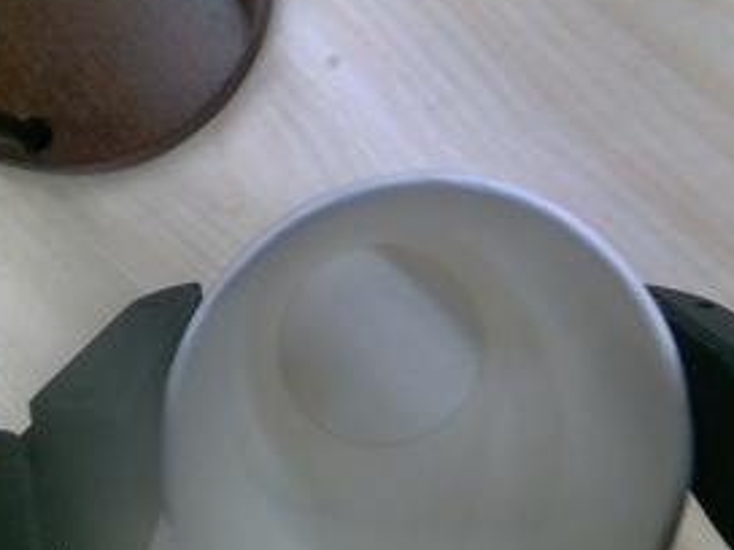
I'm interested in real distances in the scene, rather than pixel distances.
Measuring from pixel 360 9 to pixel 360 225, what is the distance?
0.058 metres

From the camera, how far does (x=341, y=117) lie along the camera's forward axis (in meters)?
0.156

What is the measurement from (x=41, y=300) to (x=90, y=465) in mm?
108

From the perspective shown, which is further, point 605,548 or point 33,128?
point 33,128

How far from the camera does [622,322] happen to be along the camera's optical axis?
82 millimetres

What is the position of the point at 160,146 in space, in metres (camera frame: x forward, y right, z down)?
(0.147, -0.052, -0.032)

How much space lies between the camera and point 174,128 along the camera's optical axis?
14.4 centimetres

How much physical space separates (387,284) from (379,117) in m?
0.044

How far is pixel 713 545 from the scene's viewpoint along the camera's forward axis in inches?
6.37

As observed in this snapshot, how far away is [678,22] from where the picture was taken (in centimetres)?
15.7

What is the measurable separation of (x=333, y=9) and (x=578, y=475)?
5.00 inches

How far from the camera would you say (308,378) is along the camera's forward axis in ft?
0.511

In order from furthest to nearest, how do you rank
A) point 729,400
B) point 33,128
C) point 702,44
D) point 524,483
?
point 702,44 > point 33,128 > point 524,483 > point 729,400

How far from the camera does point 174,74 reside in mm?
143

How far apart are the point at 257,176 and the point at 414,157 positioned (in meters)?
0.042

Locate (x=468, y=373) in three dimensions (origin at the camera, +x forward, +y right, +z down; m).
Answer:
(0.155, 0.027, 0.026)

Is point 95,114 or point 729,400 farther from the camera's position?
point 95,114

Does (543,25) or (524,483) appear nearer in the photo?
(524,483)

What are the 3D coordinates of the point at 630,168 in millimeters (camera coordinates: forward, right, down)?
(158, 71, -29)

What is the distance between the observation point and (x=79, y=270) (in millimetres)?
155

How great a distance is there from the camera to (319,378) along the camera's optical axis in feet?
0.512

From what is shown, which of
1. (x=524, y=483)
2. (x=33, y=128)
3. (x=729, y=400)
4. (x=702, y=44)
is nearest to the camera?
(x=729, y=400)

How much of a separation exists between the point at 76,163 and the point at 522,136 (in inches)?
4.49
